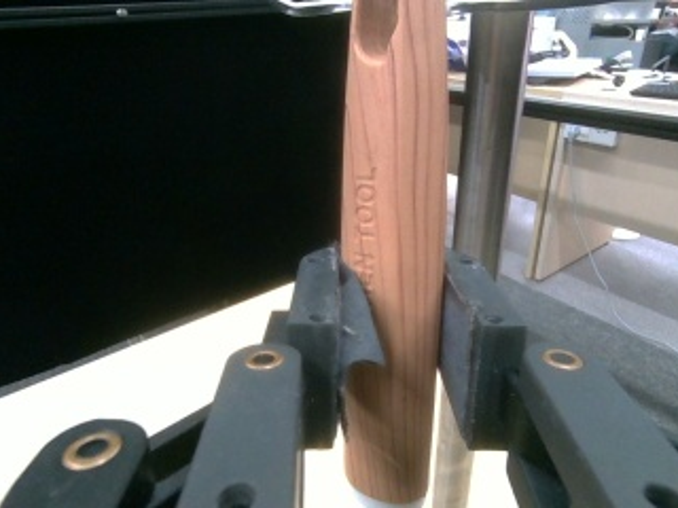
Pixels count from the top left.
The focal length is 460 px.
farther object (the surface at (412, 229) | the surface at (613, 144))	surface at (613, 144)
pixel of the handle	(395, 276)
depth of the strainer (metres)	not visible
